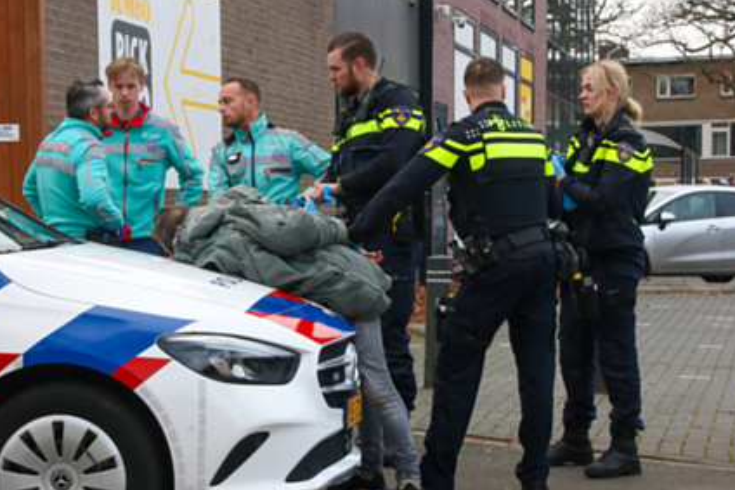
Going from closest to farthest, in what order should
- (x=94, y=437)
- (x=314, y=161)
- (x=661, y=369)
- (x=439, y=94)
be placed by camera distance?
(x=94, y=437)
(x=314, y=161)
(x=661, y=369)
(x=439, y=94)

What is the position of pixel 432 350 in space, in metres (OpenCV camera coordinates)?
(0.46, 0.76, 8.72)

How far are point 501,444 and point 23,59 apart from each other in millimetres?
4897

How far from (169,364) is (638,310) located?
12129 mm

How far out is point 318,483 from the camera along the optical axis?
14.6 ft

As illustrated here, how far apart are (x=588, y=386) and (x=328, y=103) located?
30.4ft

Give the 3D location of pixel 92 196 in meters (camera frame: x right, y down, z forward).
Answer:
(-1.46, -0.26, 6.43)

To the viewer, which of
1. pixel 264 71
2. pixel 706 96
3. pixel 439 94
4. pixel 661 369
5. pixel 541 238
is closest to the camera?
pixel 541 238

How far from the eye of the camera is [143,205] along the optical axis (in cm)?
684

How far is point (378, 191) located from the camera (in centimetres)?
543

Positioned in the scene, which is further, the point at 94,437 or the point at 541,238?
the point at 541,238

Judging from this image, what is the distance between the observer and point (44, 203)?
663 centimetres

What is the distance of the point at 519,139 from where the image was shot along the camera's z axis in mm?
5289

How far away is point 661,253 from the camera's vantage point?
1967 cm

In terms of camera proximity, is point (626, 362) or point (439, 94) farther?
point (439, 94)

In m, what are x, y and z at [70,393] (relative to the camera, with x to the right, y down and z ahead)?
(-1.03, 0.52, 4.18)

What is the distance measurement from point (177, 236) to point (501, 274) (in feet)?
4.57

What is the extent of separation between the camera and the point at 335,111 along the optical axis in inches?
606

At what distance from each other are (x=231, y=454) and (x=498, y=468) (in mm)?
2316

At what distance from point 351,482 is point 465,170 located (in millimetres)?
1535

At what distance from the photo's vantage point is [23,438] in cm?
417

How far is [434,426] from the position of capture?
535 centimetres
